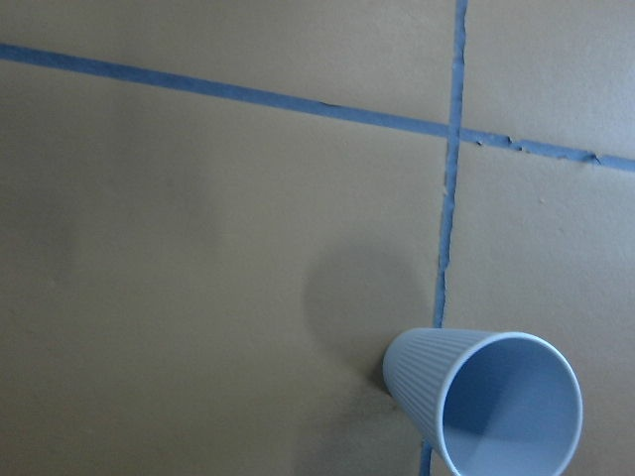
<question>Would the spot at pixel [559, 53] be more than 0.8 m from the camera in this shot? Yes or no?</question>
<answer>no</answer>
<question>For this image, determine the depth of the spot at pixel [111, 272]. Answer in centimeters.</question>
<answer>29.3</answer>
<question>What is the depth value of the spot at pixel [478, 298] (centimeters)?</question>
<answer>35.2</answer>
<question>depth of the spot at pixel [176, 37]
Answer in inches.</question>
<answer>12.1</answer>
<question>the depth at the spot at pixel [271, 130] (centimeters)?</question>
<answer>31.9</answer>
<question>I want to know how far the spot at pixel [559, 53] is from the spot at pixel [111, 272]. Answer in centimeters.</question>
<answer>38.1</answer>
